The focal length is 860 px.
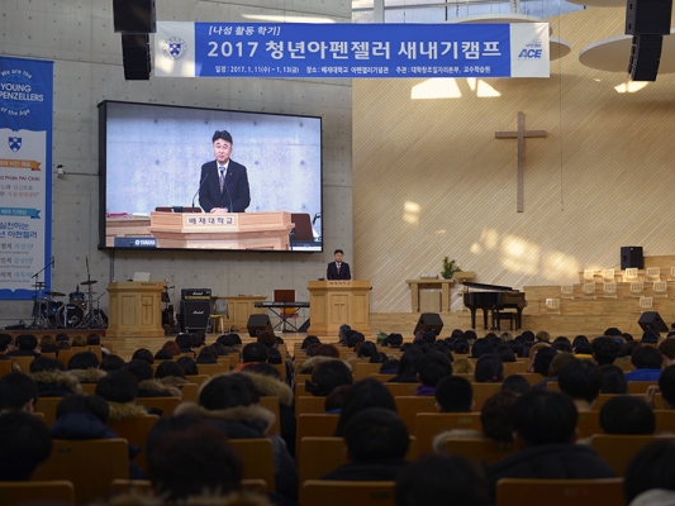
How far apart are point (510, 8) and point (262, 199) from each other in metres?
7.12

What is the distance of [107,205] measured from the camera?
15.3m

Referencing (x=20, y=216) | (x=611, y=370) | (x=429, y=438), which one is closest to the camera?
(x=429, y=438)

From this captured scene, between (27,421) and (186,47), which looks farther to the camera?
(186,47)

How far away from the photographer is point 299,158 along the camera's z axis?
53.9 ft

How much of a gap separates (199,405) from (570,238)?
52.5 feet

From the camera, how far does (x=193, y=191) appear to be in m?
15.7

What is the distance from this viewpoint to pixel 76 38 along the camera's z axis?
1563 cm

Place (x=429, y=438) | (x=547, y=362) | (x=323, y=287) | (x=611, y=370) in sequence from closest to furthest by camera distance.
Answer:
(x=429, y=438) < (x=611, y=370) < (x=547, y=362) < (x=323, y=287)

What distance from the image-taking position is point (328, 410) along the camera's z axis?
13.1ft

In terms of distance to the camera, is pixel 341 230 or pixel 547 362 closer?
pixel 547 362

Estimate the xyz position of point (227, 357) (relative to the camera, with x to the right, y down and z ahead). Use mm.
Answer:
(-912, 865, 7117)

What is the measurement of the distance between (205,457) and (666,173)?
59.0ft

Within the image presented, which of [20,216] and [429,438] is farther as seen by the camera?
[20,216]

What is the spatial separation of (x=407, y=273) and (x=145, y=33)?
970 cm

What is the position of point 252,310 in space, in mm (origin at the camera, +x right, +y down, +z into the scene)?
(-1598, 1086, 16194)

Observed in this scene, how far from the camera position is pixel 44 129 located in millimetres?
15387

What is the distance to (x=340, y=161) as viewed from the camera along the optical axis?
17328 mm

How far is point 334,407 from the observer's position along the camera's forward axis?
3.96 metres

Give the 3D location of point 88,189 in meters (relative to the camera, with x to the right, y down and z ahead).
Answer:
(-4.53, -1.16, 15.60)

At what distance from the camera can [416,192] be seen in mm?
18759

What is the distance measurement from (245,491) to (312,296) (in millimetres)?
11188

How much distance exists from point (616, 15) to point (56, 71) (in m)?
11.7
